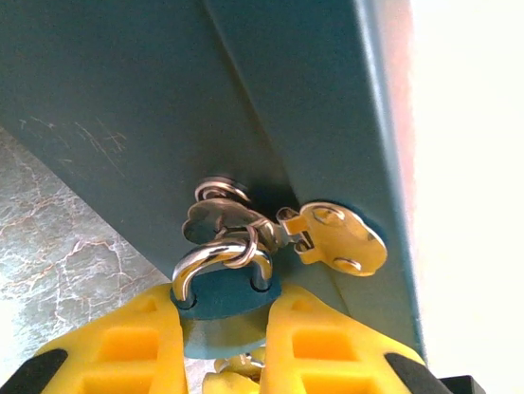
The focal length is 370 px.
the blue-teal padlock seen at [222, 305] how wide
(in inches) 0.9 inches
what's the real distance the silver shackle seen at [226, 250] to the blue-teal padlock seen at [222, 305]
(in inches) 0.6 inches
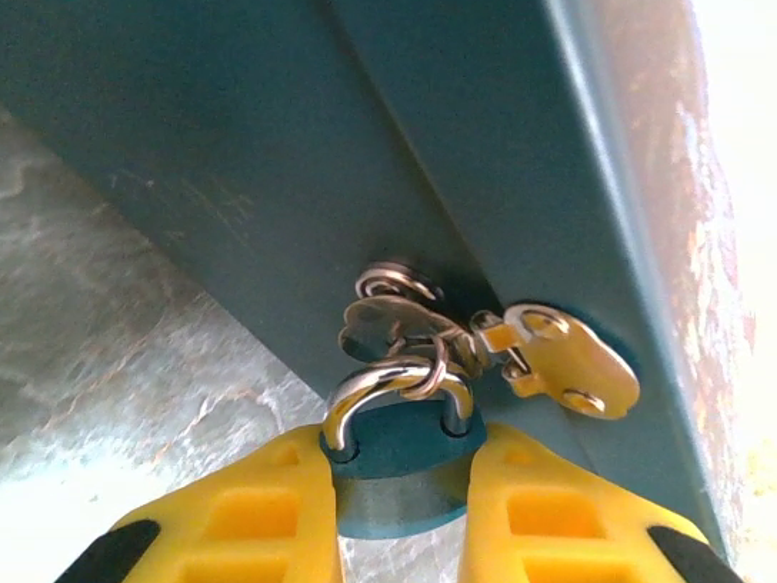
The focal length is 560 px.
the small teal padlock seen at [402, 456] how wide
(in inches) 0.9 inches
